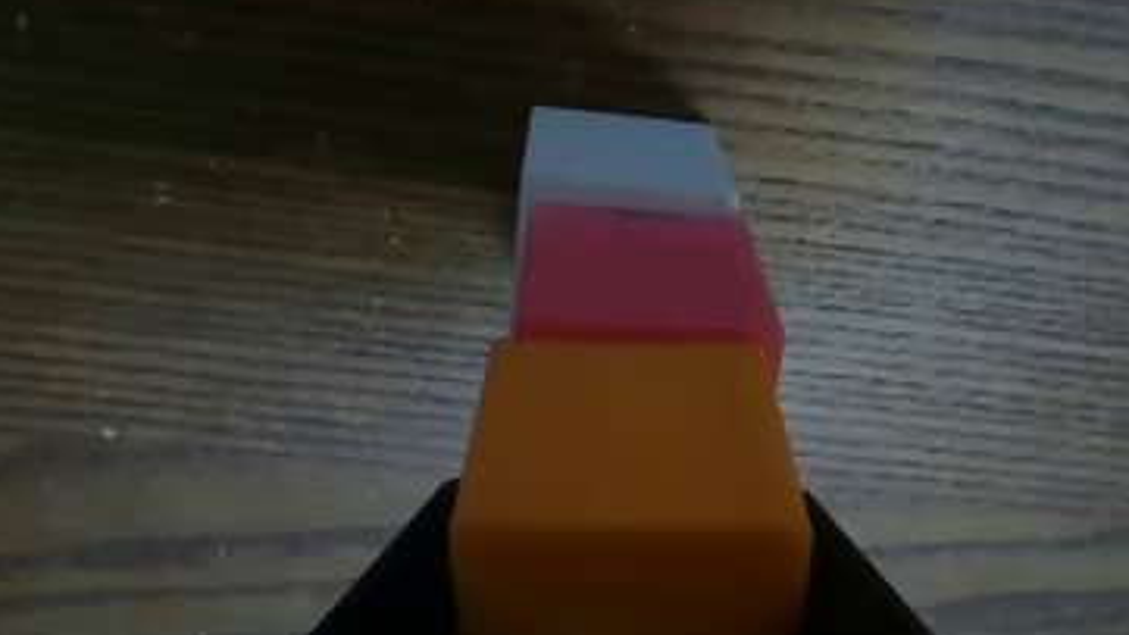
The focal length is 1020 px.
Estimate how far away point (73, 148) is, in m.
0.141
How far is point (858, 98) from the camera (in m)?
0.143
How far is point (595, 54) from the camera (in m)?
0.139
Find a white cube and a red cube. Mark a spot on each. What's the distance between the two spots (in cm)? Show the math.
White cube: pixel (630, 161), depth ≈ 13.3 cm
Red cube: pixel (642, 270), depth ≈ 11.4 cm
Gap in the image plane ≈ 1.3 cm
Depth gap = 13.3 − 11.4 = 1.9 cm
Straight-line distance = √(gap in the image plane² + depth gap²) = √(1.3² + 1.9²) = 2.3 cm
